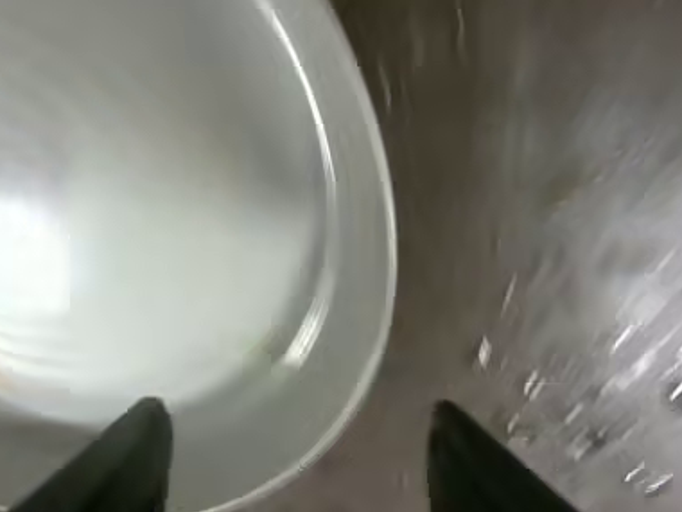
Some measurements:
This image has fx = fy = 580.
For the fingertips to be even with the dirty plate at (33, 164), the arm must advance 5.2 cm.
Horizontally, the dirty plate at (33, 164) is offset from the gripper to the left.
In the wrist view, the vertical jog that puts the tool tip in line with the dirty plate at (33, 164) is 2.7 cm up.
